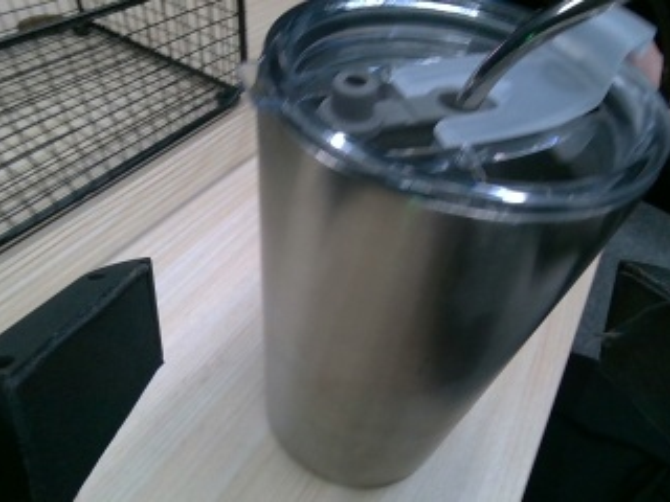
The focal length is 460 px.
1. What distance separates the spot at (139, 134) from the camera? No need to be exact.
I'd estimate 0.33m.
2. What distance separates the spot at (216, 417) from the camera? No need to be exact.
I'd estimate 0.21m.
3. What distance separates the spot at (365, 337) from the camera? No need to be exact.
I'd estimate 0.11m.
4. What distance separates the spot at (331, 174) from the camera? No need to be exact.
I'd estimate 0.08m.
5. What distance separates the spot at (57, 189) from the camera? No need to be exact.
I'd estimate 0.29m.
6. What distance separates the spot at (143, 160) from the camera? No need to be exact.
I'd estimate 0.31m.
